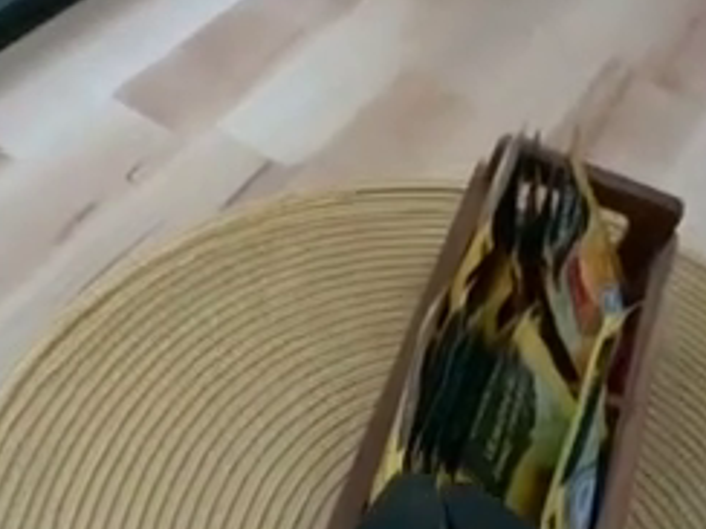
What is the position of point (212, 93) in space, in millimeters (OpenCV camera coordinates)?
(-62, -74, 425)

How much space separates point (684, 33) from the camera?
51.3 cm

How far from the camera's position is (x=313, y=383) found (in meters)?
0.334

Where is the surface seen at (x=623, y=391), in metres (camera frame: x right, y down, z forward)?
(0.085, 0.040, 0.292)

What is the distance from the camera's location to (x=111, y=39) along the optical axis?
0.436 metres

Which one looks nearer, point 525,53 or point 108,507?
point 108,507

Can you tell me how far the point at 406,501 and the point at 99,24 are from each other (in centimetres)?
39.0

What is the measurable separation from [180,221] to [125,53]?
0.102 meters

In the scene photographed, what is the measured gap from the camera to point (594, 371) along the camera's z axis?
0.921ft

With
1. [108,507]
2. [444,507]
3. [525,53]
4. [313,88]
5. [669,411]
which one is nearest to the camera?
[444,507]

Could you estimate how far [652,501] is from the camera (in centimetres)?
32.5

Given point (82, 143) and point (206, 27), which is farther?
point (206, 27)

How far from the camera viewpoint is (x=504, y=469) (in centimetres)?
24.1

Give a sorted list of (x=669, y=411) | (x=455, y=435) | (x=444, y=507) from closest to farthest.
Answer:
1. (x=444, y=507)
2. (x=455, y=435)
3. (x=669, y=411)

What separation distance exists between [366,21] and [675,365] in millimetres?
227

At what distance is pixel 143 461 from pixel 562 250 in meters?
0.151

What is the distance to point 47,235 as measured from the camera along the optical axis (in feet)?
1.180

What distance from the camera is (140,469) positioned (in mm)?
303

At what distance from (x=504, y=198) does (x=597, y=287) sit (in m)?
0.044

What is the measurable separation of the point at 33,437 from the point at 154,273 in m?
0.078

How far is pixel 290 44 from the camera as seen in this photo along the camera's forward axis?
454mm

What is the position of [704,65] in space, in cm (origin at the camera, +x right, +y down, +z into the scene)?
(18.3, -10.3, 49.7)

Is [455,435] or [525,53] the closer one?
[455,435]
